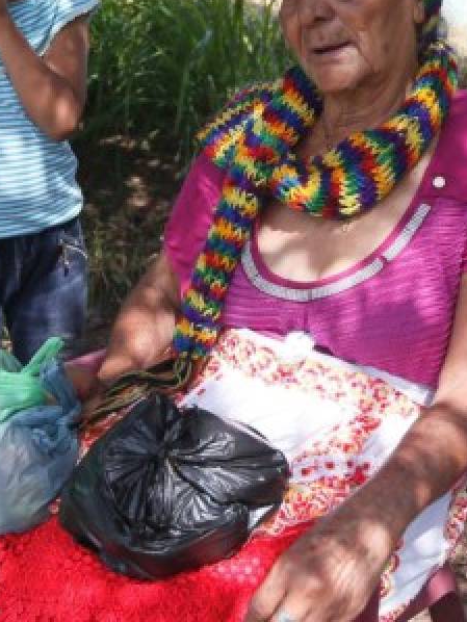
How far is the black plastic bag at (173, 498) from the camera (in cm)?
177.5
